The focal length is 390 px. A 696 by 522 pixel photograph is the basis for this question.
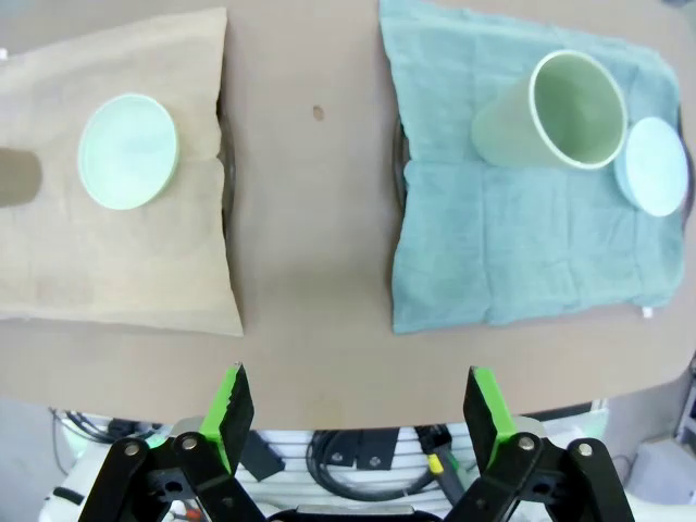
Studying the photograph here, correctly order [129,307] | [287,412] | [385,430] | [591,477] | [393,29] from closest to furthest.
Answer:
[591,477], [393,29], [129,307], [287,412], [385,430]

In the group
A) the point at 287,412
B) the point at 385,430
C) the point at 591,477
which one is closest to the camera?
the point at 591,477

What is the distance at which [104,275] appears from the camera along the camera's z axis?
0.388 metres

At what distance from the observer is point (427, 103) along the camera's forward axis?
36.7cm

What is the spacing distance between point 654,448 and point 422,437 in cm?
181.4

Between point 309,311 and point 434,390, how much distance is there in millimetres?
173

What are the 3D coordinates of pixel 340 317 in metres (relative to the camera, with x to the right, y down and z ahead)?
(-0.012, 0.050, 0.420)

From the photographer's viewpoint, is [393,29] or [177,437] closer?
[177,437]

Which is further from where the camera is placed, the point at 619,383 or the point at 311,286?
the point at 619,383

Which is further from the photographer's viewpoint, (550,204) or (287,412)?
(287,412)

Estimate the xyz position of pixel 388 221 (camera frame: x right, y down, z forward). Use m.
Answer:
(0.037, -0.051, 0.403)

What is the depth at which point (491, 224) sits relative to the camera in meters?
0.399

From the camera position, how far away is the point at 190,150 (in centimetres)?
37.0

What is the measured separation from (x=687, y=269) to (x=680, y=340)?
0.373 ft

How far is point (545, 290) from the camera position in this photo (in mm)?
398

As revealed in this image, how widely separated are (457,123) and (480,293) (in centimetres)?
17.8

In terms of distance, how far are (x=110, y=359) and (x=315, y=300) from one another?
0.898 feet

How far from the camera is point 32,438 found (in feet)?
4.532

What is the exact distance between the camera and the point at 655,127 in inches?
13.31

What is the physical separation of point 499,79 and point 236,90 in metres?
0.278

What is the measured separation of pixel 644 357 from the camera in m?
0.453

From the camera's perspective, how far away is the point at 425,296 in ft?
1.280

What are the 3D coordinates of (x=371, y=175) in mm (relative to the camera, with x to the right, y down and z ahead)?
(19, -96, 394)
